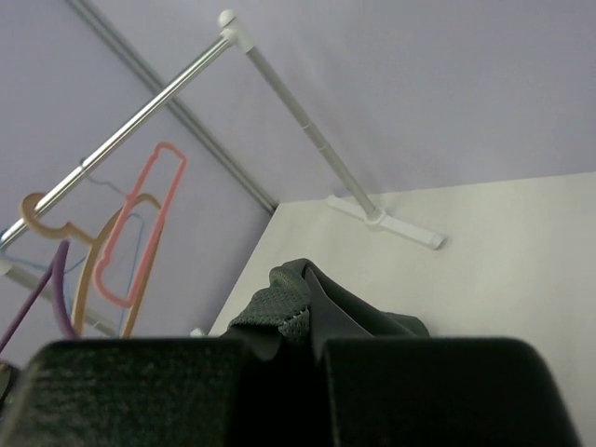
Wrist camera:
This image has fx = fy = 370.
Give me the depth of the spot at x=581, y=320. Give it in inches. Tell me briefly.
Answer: The camera is 20.1 in from the spot at x=581, y=320.
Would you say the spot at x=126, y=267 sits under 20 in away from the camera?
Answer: nope
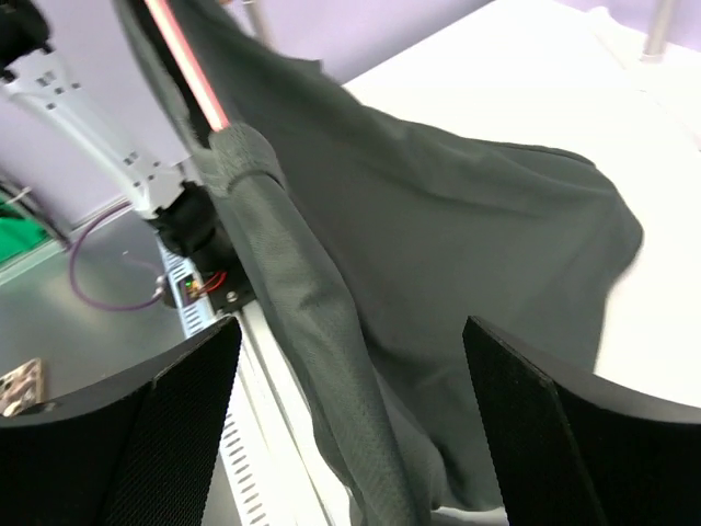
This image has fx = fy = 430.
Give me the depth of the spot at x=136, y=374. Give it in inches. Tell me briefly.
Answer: The camera is 3.7 in from the spot at x=136, y=374.
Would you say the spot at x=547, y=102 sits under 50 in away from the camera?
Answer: yep
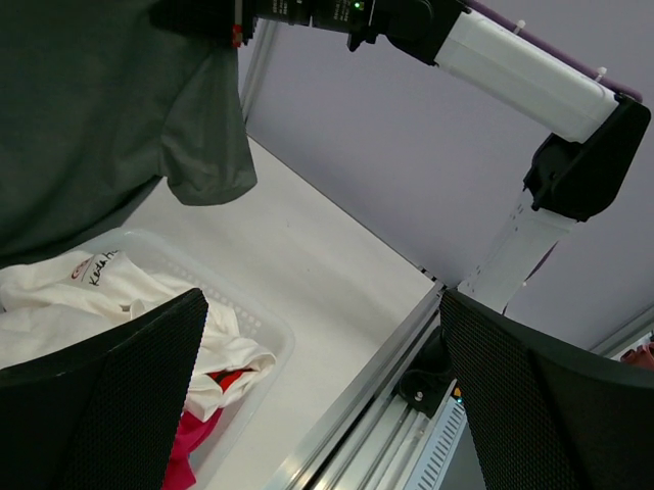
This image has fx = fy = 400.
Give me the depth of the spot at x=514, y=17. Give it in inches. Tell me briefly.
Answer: The camera is 27.5 in from the spot at x=514, y=17.
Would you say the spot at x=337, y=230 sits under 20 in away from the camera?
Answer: nope
